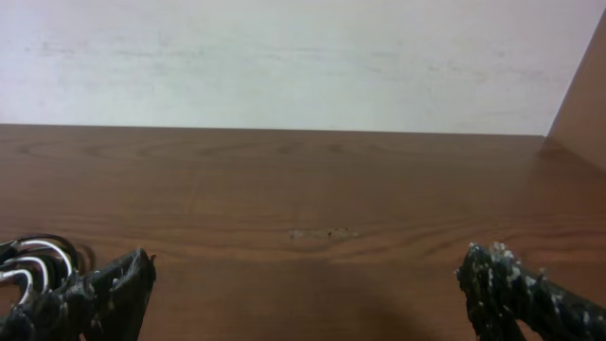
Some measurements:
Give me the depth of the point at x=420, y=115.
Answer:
0.621 m
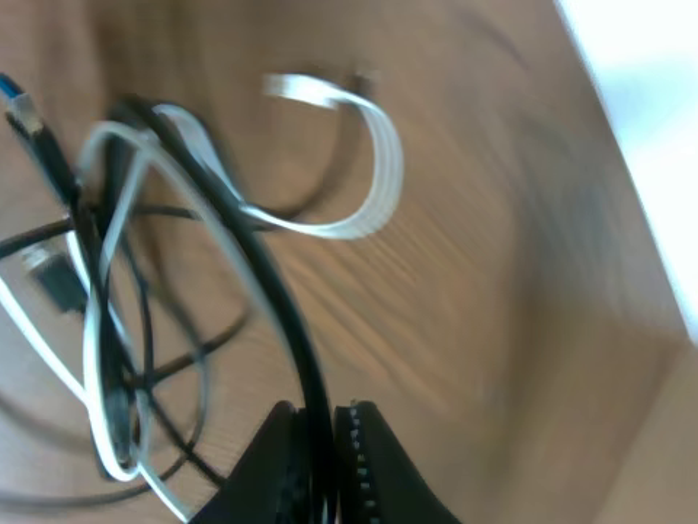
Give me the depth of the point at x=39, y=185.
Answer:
0.209 m
